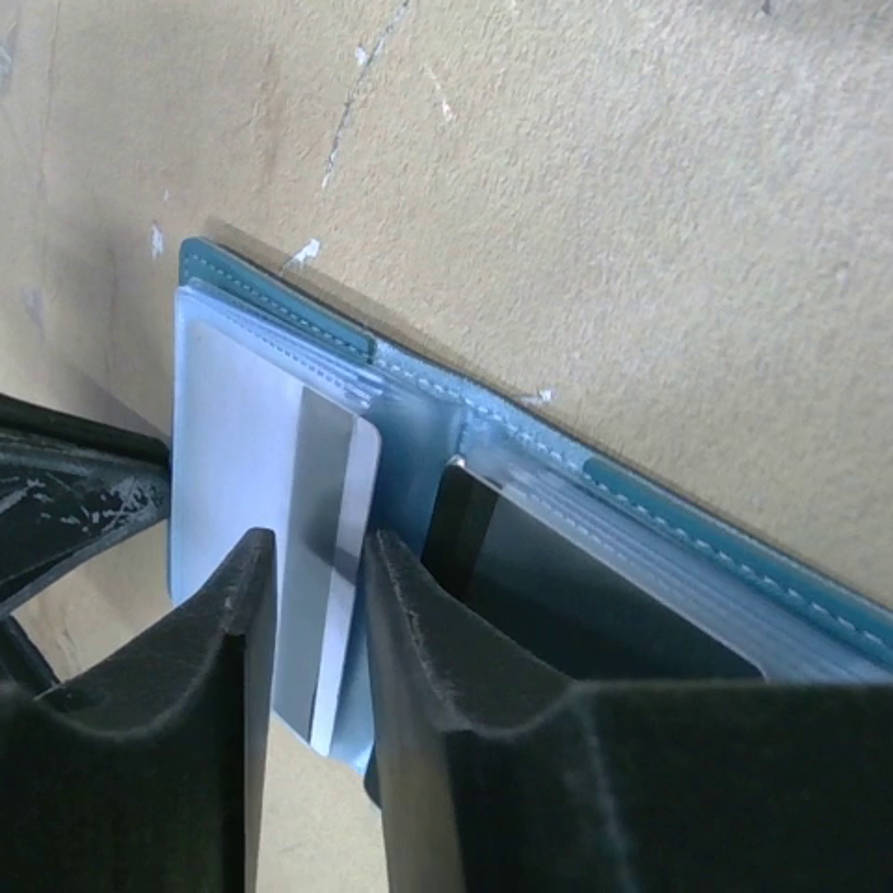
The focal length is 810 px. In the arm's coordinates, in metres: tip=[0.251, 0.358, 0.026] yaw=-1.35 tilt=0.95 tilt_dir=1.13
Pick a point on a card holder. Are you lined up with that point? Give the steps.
Card holder: at (780, 624)
Where the gripper would land, going straight down: (329, 538)
Gap right in the image ≈ 0.074 m
Gap up in the image ≈ 0.012 m, after correcting for the viewing angle (in raw pixels, the point is below the landing spot)
Image right, in the arm's axes = (cos(yaw), sin(yaw)) = (cos(-1.35), sin(-1.35)) = (0.219, -0.976)
Image up, in the arm's axes = (-sin(yaw), cos(yaw)) = (0.976, 0.219)
Move = gap right × image right + gap up × image up = 0.074 × (0.219, -0.976) + 0.012 × (0.976, 0.219) = (0.028, -0.070) m
New position = tip + move = (0.251, 0.358) + (0.028, -0.070) = (0.279, 0.288) m
Length of the move = √(0.028² + (-0.070)²) = 0.075 m
Lined up (within 0.02 m)? 0.075 ≥ 0.02, so no
